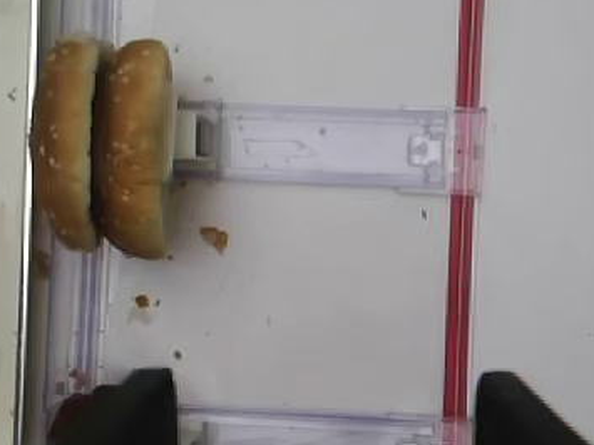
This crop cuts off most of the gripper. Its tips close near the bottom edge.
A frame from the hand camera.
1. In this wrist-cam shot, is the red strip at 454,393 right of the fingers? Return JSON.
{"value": true}
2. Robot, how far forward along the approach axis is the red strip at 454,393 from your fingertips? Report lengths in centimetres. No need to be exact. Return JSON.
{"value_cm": 20}
